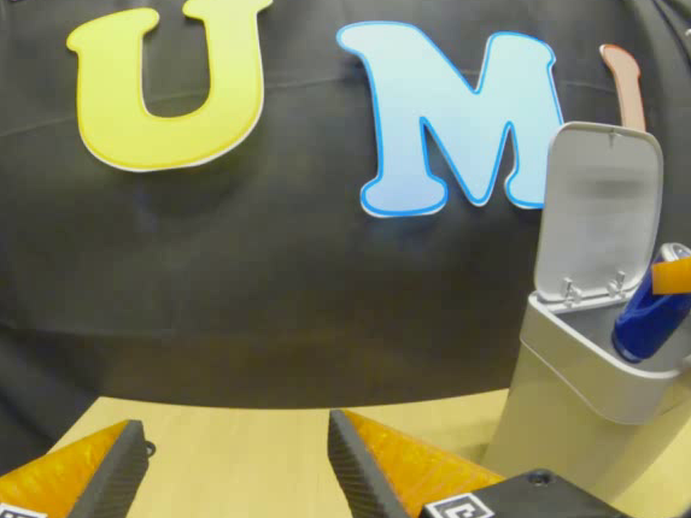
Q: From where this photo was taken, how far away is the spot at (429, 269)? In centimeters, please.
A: About 56.6 centimeters.
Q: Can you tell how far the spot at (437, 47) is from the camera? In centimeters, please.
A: About 51.3 centimeters.
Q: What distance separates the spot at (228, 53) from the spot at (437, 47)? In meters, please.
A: About 0.323 meters.
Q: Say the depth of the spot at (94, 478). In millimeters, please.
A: About 80 millimeters.
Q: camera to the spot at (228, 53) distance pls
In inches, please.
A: About 18.5 inches.
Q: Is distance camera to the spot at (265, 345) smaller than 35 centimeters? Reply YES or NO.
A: NO.
